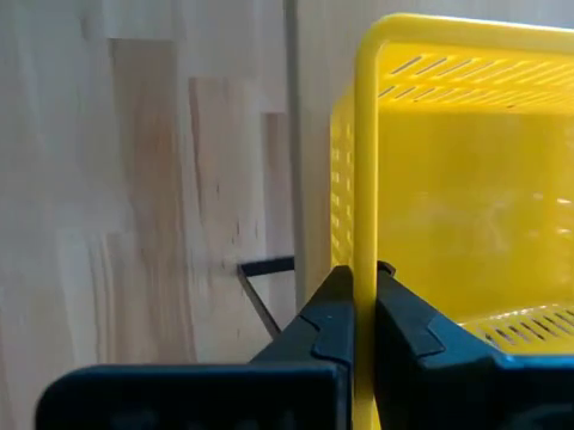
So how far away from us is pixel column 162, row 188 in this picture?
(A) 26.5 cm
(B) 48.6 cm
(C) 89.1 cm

(A)

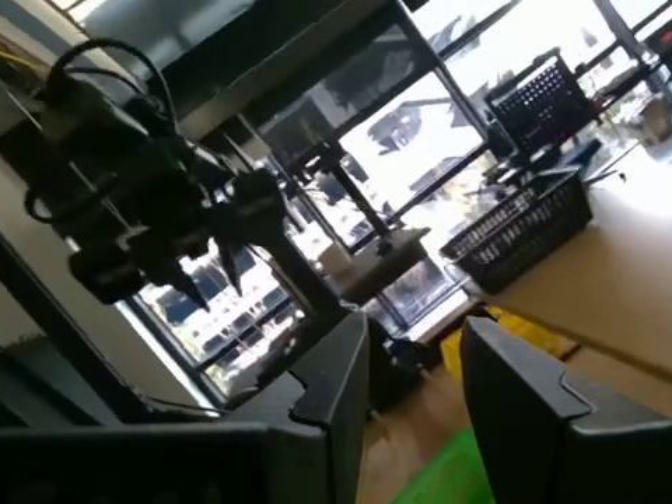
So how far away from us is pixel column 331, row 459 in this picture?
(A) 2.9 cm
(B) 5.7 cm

(B)

